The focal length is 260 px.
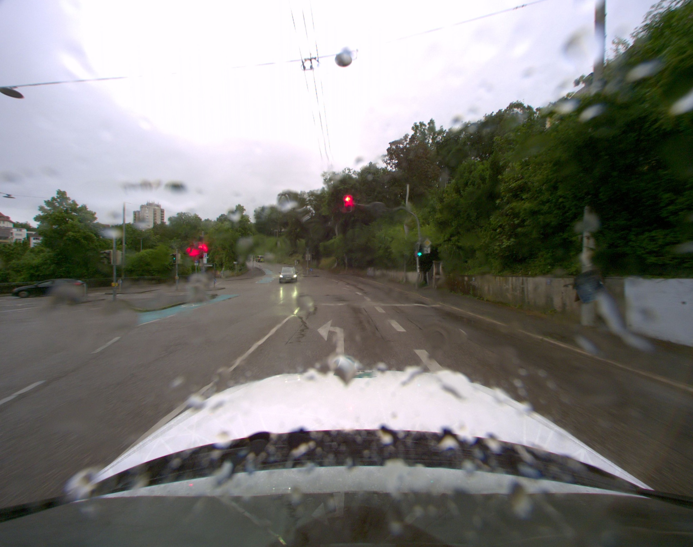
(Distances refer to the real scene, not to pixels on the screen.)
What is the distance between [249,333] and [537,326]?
25.7 ft

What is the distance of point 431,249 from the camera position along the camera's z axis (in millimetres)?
20813

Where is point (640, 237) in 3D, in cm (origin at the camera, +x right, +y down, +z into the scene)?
(670, -79, 601)

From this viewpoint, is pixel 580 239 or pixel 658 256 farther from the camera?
pixel 580 239

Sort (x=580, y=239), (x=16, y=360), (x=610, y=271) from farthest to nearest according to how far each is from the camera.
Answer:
(x=580, y=239) > (x=610, y=271) > (x=16, y=360)

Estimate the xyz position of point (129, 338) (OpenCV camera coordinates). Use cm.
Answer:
(-548, 162, 640)

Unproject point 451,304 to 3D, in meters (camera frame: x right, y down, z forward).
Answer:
(4.48, 1.46, 11.62)

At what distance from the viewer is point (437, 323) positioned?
791 cm

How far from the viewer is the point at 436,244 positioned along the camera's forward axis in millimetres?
18202

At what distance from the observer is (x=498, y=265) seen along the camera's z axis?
12027mm

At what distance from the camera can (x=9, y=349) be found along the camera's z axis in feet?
19.8

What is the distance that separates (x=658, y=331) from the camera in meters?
5.87

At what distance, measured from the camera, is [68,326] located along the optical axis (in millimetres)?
8800

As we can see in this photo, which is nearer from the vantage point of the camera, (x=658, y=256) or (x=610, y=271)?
(x=658, y=256)

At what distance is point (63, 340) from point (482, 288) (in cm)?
1552

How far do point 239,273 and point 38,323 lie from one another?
98.8 feet

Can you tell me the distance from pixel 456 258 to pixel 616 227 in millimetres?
9640

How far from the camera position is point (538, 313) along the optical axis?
30.0 ft

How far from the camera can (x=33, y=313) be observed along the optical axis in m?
12.8

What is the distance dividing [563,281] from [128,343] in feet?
40.4

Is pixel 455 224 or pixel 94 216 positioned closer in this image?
pixel 455 224

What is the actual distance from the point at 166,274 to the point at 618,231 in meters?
38.0

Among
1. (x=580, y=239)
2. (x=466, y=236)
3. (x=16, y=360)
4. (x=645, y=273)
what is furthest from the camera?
(x=466, y=236)
